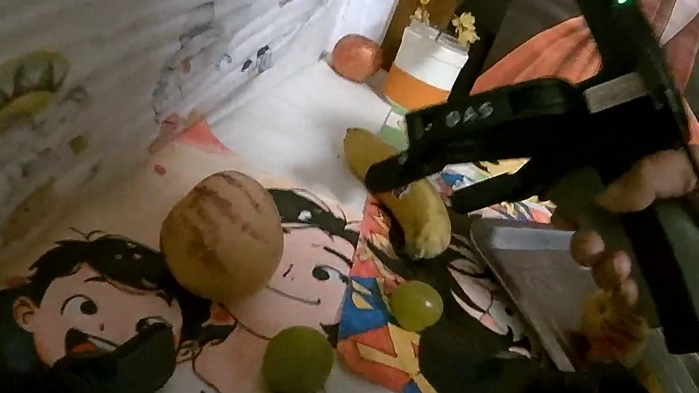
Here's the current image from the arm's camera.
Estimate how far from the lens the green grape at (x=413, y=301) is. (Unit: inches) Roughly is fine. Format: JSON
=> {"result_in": 8}
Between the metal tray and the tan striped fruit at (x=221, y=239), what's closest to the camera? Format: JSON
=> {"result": "tan striped fruit"}
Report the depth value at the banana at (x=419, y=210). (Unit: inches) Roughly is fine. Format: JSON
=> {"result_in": 10}
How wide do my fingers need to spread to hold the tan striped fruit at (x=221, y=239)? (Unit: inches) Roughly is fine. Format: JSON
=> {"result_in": 2}
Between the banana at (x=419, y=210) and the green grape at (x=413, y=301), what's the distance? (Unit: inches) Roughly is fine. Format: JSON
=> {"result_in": 3}
